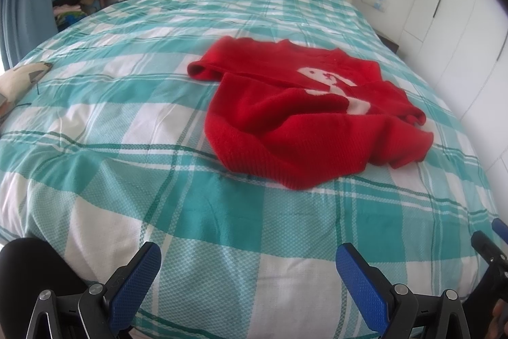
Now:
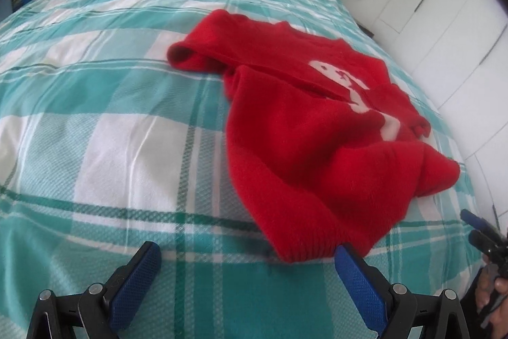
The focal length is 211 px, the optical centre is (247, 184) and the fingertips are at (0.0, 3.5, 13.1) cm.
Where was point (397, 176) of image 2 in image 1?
[347, 137]
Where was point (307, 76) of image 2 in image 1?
[289, 78]
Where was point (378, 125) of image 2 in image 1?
[343, 106]
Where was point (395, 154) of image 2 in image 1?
[347, 122]
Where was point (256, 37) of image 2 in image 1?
[255, 55]
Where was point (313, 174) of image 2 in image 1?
[262, 130]
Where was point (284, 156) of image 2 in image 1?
[242, 119]
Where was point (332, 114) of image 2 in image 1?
[284, 95]
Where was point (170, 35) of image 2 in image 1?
[192, 57]
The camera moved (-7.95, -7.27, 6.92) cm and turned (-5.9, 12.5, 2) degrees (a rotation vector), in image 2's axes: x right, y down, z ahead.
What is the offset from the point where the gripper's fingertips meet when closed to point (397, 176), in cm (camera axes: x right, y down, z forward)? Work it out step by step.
In image 1: (347, 137)
Lens distortion: too large to triangulate
Depth ~ 16.3 cm
Right of the camera ~ 14.3 cm
Down from the camera ~ -0.8 cm
From the fingertips = (right, down, depth) - fingertips = (14.3, -0.8, 16.3) - (0.0, 3.5, 13.1) = (14.3, -4.3, 3.2) cm
If I closed now, would that point be between the fingertips? no
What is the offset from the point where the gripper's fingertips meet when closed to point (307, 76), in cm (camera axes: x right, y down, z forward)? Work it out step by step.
In image 1: (289, 78)
Lens distortion: significant, but it mostly cancels in the depth
Without the rotation = (289, 78) rotated by (5.9, -12.5, -2) degrees = (239, 51)
Parallax in x = 239 - 307 = -68 px
Pixels from centre = 239 - 247 = -8 px
Depth = (focal length * move right - pixels from centre * move ahead) / parallax = (211 * (-7.95) - (-8) * 6.92) / (-68) = (-1677.45 - (-55.36)) / (-68) = -1622.09 / (-68) = 23.9 cm
Right of the camera ~ 7.8 cm
Down from the camera ~ -13.9 cm
From the fingertips = (right, down, depth) - fingertips = (7.8, -13.9, 23.9) - (0.0, 3.5, 13.1) = (7.8, -17.4, 10.8) cm
If I closed now, would that point be between the fingertips? no
